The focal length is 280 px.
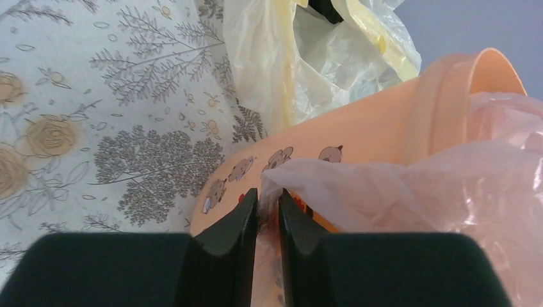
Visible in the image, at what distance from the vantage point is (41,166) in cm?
19.1

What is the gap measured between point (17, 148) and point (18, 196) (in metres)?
0.033

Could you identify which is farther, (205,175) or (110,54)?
(205,175)

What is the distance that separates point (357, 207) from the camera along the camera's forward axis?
108mm

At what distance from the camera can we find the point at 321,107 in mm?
394

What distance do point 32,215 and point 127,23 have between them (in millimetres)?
167

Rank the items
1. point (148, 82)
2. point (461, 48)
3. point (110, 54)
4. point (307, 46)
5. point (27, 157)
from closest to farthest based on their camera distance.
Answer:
point (27, 157) → point (110, 54) → point (148, 82) → point (307, 46) → point (461, 48)

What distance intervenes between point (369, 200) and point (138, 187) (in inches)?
8.10

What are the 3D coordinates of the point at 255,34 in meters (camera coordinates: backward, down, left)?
(-0.293, -0.131, 0.019)

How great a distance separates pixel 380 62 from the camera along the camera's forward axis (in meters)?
0.416

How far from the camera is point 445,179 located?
9.9 cm

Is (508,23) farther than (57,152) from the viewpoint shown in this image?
Yes

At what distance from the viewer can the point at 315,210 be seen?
114mm

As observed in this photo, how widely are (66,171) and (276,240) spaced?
0.566 feet

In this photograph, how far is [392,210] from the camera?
0.102 metres

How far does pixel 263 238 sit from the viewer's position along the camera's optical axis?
131 mm

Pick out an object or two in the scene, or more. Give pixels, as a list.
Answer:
- film (358, 192)

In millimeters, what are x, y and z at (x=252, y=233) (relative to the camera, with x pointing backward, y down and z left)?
(-106, 29, 8)
